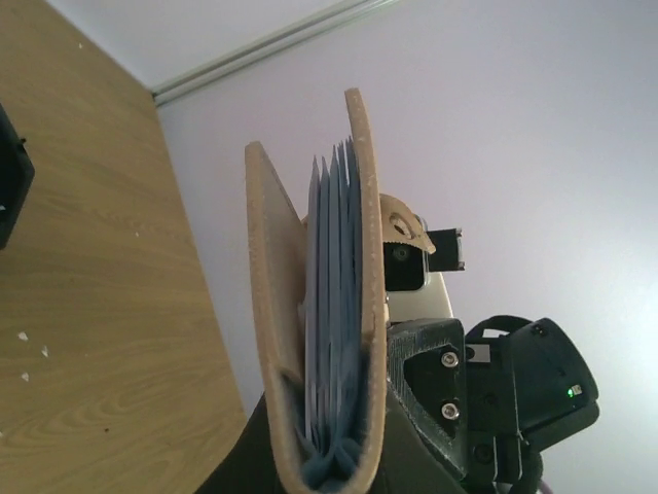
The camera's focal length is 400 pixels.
### What's the z-distance of the card holder near 270,310 from the camera?
~6.8 cm

### How long would a straight line from the surface at 622,213 to the card holder near 270,310 be?
~72.8 cm

### How much more distant from the viewpoint is the surface at 119,39 than the surface at 461,333?
~45.5 cm

### How far is the surface at 366,347 from where the picture was taken?
~6.9 cm

### Find the depth of the surface at 622,213.
~62.1 cm

